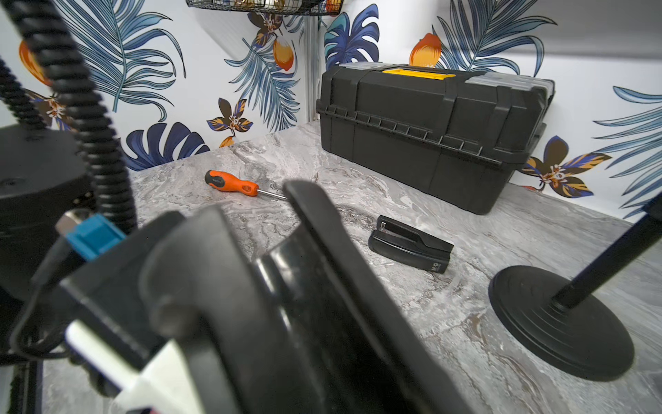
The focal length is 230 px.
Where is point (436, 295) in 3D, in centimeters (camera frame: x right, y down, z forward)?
(14.0, 10.5, 28.0)

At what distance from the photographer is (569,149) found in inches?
17.18

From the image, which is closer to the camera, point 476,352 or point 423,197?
point 476,352

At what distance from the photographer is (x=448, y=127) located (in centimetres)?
37.5

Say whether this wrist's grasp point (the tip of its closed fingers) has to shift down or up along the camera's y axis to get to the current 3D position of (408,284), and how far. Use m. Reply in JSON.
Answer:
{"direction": "down", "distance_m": 0.045}

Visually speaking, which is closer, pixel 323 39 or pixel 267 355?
pixel 267 355

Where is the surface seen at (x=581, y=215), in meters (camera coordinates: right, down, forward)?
(0.460, 0.021, 0.408)

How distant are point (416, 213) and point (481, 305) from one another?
0.169 m

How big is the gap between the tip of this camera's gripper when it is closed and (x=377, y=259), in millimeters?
244

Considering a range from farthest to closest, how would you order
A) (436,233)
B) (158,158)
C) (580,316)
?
(158,158) → (436,233) → (580,316)

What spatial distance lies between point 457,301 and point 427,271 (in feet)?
0.153

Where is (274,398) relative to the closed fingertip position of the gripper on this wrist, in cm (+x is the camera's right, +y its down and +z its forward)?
(-1.1, -0.7, -4.0)

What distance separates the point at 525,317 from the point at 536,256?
5.40 inches

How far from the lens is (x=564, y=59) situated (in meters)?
0.401

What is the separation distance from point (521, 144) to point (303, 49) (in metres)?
0.690

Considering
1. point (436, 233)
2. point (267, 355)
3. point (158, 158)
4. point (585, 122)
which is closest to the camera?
point (267, 355)

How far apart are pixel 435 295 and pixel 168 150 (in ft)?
2.218

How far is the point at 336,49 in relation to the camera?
0.736m

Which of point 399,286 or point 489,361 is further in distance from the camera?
point 399,286

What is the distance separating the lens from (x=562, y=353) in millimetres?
217

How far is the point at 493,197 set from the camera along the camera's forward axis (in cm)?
37.6

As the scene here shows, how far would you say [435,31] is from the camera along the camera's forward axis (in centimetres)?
52.5

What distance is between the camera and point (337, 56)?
0.742 m

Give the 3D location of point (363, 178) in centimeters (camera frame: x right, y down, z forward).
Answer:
(9.2, -4.8, 50.2)

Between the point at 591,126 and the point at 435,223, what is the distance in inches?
12.80

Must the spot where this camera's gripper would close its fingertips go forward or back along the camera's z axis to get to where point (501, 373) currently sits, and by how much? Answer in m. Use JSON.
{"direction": "forward", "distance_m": 0.121}

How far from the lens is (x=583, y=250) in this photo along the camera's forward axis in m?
0.344
